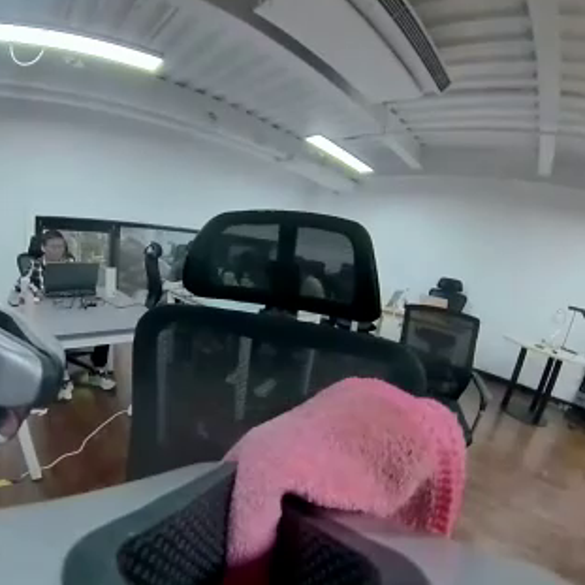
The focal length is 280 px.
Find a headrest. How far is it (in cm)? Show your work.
Position in the image: (268, 258)
Endpoints: (280, 307), (294, 212)
Apparent span = sqrt((294 - 280)^2 + (307 - 212)^2) = 96 px
Actual span: about 15.5 cm
Distance = focal length * actual span / apparent span = 280 * 15.5 / 96 = 45.2 cm
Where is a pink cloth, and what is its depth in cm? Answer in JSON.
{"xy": [373, 448], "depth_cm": 9.4}
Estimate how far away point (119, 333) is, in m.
1.208
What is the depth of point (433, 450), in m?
0.093
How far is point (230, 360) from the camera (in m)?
0.478
